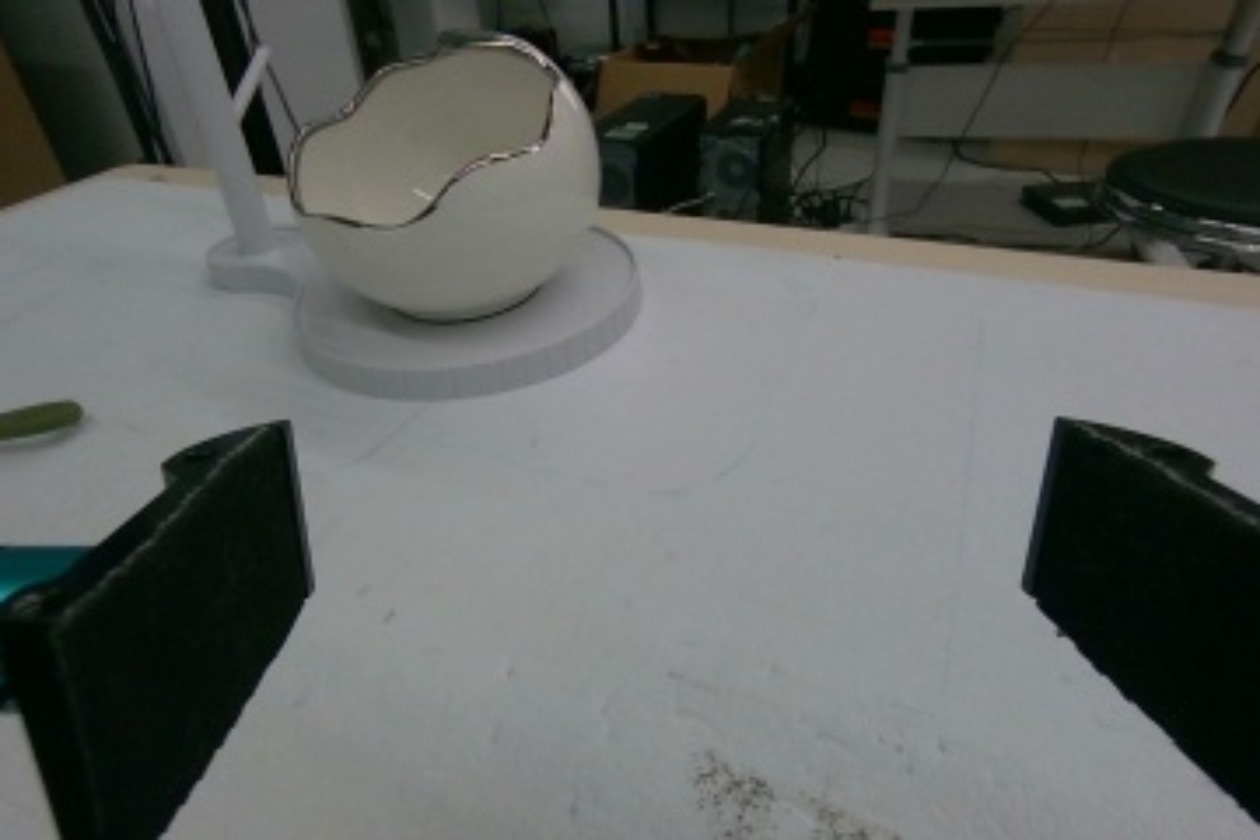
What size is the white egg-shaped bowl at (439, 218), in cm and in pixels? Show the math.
Physical size: about 12.2 cm
Opposite edges: (333, 275), (573, 92)
Apparent size = sqrt((573 - 333)^2 + (275 - 92)^2) = 302 px
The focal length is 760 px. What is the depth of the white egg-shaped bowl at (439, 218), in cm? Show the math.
Distance from the camera = focal length * physical size / apparent size = 760 * 12.2 / 302 = 30.7 cm
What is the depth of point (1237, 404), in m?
0.269
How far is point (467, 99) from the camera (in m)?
0.358
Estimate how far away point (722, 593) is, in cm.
22.0
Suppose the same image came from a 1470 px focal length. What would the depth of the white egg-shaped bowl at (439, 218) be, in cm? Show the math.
Distance from the camera = focal length * physical size / apparent size = 1470 * 12.2 / 302 = 59.4 cm
